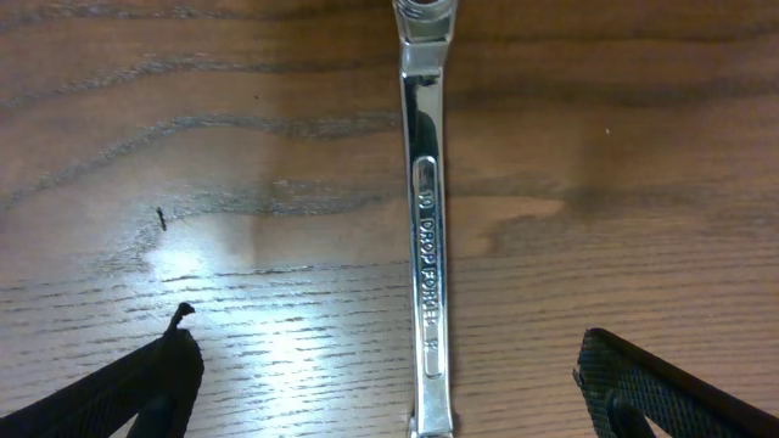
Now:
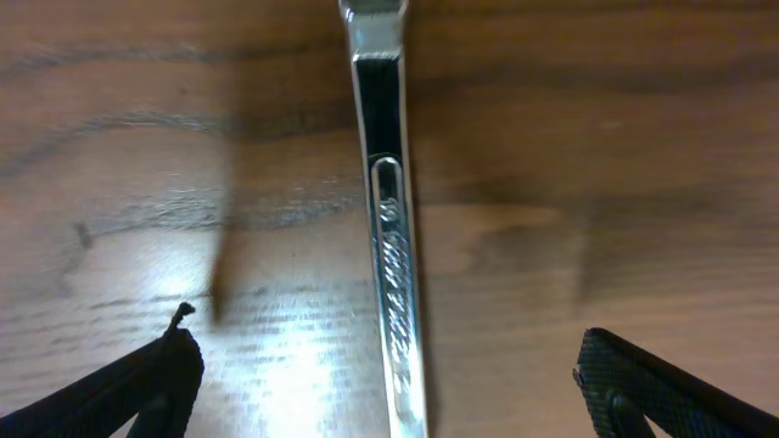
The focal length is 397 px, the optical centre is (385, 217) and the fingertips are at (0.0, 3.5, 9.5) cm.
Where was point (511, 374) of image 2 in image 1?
[521, 343]
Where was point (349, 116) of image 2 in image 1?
[395, 121]
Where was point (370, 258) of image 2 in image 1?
[408, 240]
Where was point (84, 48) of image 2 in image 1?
[178, 60]
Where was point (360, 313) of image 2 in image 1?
[393, 289]
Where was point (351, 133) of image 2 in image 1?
[395, 135]
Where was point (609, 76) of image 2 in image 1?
[607, 92]
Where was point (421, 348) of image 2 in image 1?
[446, 319]
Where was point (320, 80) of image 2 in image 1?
[372, 91]
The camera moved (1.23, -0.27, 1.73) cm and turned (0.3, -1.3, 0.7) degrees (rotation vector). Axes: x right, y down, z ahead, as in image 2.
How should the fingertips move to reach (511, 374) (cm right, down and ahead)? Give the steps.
Match in image 1: (521, 343)
Lens distortion: small
Without the rotation = (521, 343) rotated by (-0.3, 1.3, -0.7) degrees = (533, 345)
Disparity in y = 345 - 374 = -29 px
Pixels from centre = 345 - 217 = 128 px
Depth = (focal length × move down - pixels from centre × move ahead) / disparity = (397 × (-0.27) - 128 × 1.73) / (-29) = (-107.19 - 221.44) / (-29) = -328.63 / (-29) = 11.3 cm
Right of the camera = (x - centre x) × depth / focal length = (511 - 385) × 11.3 / 397 = 3.6 cm
Down from the camera = (y - centre y) × depth / focal length = (374 - 217) × 11.3 / 397 = 4.5 cm
From the fingertips = (right, down, depth) - fingertips = (3.6, 4.5, 11.3) - (0.0, 3.5, 9.5) = (3.6, 1.0, 1.8) cm
Between the fingers? maybe
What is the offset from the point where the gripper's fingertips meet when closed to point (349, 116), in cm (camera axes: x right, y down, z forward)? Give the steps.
Match in image 1: (395, 121)
Lens distortion: small
Without the rotation = (395, 121) rotated by (-0.3, 1.3, -0.7) degrees = (403, 123)
Disparity in x = 403 - 349 = 54 px
Pixels from centre = 403 - 385 = 18 px
Depth = (focal length × move right - pixels from centre × move ahead) / disparity = (397 × 1.23 - 18 × 1.73) / 54 = (488.31 - 31.14) / 54 = 457.17 / 54 = 8.5 cm
Right of the camera = (x - centre x) × depth / focal length = (349 - 385) × 8.5 / 397 = -0.8 cm
Down from the camera = (y - centre y) × depth / focal length = (116 - 217) × 8.5 / 397 = -2.2 cm
From the fingertips = (right, down, depth) - fingertips = (-0.8, -2.2, 8.5) - (0.0, 3.5, 9.5) = (-0.8, -5.7, -1.0) cm
Between the fingers? no
